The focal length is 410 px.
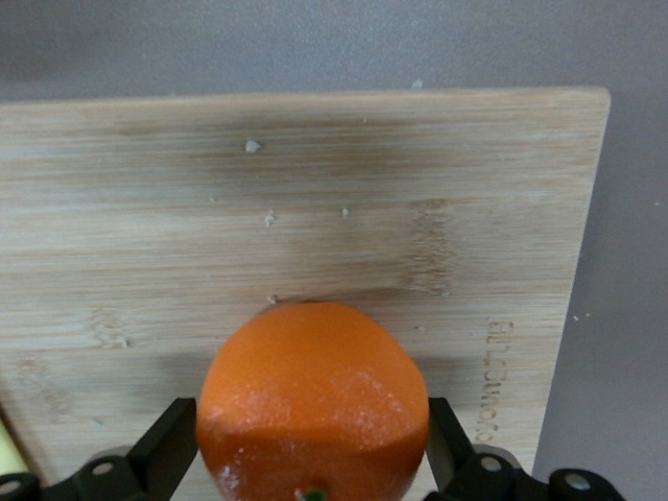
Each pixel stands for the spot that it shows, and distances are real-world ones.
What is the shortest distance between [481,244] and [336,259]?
52 millimetres

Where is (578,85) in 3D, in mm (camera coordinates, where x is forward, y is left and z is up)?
(136, -82, 58)

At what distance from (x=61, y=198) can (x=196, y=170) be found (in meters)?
0.048

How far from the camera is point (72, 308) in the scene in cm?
15.1

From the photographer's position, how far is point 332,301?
151mm

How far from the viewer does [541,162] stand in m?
0.133

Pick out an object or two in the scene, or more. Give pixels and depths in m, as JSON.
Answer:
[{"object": "board", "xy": [313, 187], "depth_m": 0.135}, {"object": "orange", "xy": [313, 401], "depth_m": 0.110}]

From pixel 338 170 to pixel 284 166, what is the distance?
18mm

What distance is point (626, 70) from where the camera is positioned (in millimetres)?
135

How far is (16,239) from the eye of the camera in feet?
0.460

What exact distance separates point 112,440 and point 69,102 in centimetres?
14.0

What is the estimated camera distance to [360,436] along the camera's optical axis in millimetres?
110

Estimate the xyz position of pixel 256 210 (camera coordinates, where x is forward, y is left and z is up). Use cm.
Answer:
(13.8, 2.8, 1.5)

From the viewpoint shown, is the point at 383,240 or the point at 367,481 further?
the point at 383,240

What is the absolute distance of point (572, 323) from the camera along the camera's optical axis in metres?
0.172

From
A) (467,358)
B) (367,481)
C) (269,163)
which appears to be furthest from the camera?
(467,358)

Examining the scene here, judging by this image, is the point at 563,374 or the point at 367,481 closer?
the point at 367,481

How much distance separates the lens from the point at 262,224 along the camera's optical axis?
140 millimetres
